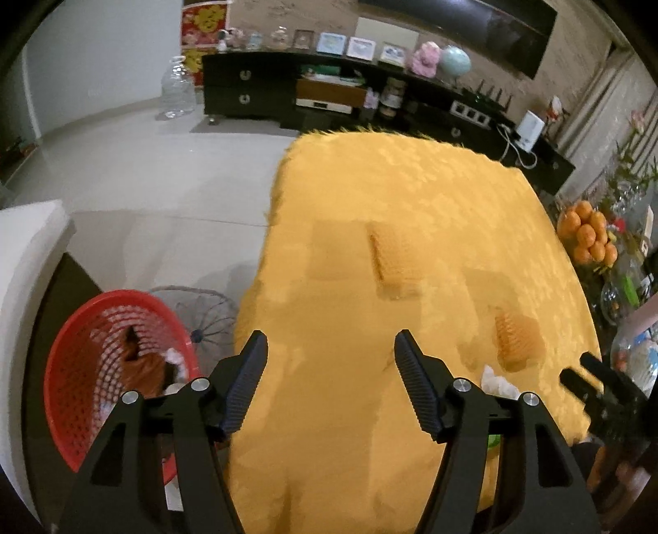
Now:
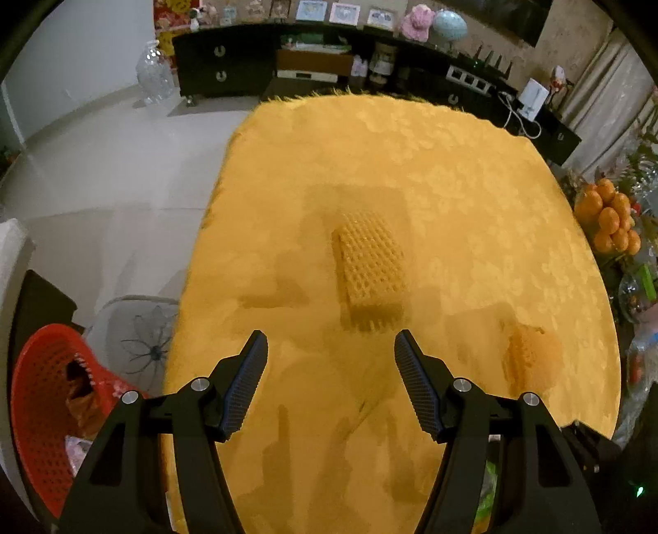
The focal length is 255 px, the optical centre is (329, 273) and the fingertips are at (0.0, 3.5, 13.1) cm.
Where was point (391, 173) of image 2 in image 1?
[406, 198]
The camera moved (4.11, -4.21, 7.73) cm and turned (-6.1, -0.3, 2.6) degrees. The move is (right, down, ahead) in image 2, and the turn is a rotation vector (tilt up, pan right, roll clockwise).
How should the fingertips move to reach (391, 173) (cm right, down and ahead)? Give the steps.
In image 1: (406, 198)
Lens distortion: too large to triangulate
Depth by eye ≈ 25.8 cm
Right of the camera ≈ 6.8 cm
Down from the camera ≈ -10.9 cm
From the fingertips = (right, down, depth) - fingertips = (6.8, -10.9, 25.8) - (0.0, 3.5, 13.1) = (6.8, -14.4, 12.7) cm
Is that point where the fingertips would close? no
